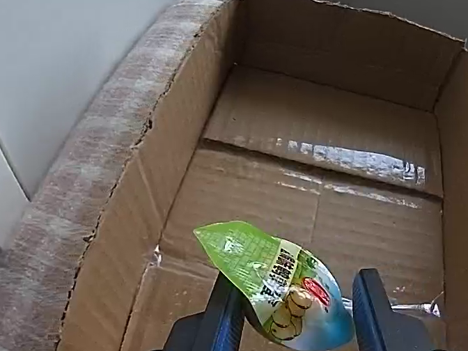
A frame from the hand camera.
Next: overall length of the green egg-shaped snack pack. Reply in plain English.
Lengthwise, the green egg-shaped snack pack comes in at around 0.042 meters.
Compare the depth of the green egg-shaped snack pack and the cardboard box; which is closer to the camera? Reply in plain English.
In the comparison between the green egg-shaped snack pack and the cardboard box, the closer to the camera is the green egg-shaped snack pack.
